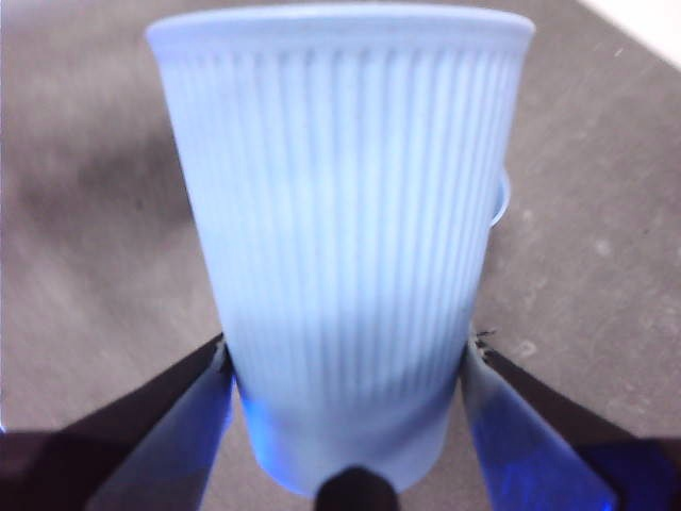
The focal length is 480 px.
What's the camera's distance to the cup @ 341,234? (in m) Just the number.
0.078

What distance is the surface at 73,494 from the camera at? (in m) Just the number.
0.063

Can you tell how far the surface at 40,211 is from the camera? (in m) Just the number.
0.362

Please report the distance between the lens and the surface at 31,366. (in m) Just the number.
0.309

